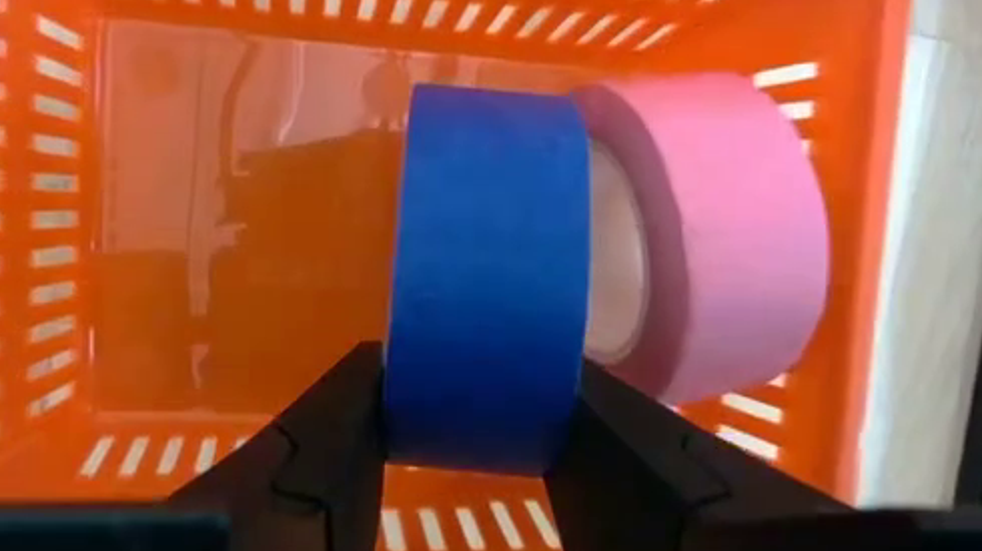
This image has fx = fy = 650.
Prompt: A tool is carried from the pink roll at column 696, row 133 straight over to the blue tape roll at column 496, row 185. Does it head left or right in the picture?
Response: left

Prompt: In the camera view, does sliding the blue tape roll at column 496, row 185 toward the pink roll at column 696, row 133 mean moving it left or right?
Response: right

